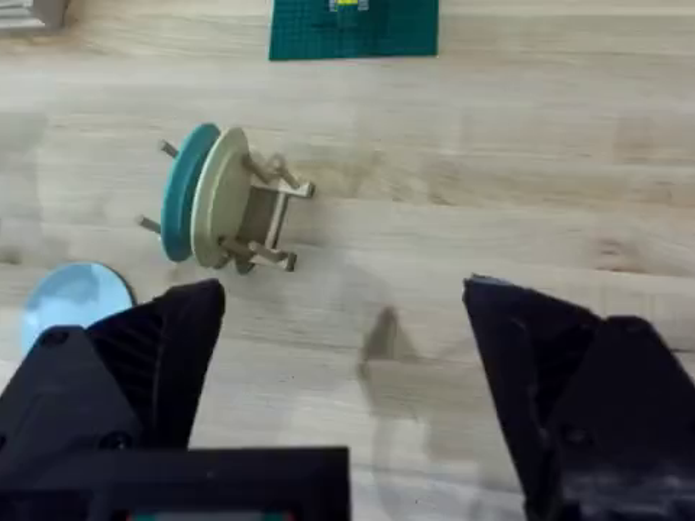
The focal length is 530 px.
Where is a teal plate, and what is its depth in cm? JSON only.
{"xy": [200, 139], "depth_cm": 39.5}
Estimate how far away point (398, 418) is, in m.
0.433
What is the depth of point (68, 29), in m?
0.570
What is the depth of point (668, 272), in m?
0.418
